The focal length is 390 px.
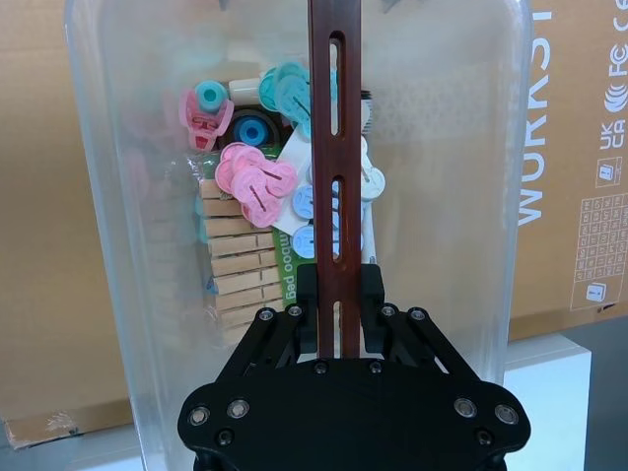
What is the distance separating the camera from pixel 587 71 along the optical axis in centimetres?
35.4

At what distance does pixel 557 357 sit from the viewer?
15.50 inches

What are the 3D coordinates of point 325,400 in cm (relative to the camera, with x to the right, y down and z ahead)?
(0.3, 4.7, 11.0)

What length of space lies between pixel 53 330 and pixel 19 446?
115 mm

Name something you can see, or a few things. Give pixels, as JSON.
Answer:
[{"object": "handle", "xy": [335, 117]}, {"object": "basket", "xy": [461, 196]}]

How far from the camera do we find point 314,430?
0.102 meters

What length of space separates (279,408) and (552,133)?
373 millimetres

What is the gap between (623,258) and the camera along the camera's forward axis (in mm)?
413

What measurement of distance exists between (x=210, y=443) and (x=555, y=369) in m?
0.409

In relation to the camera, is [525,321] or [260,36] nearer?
[260,36]

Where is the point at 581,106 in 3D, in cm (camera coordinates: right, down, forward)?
(25.0, -12.0, 36.1)

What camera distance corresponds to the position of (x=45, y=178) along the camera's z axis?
29.1 centimetres

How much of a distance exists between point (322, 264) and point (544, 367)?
1.123 feet

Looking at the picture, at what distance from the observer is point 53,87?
0.914 feet

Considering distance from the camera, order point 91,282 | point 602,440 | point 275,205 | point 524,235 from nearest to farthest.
point 275,205
point 91,282
point 524,235
point 602,440

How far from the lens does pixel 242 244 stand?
0.297 meters

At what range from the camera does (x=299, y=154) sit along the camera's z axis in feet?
0.931

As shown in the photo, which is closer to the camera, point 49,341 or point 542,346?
point 49,341
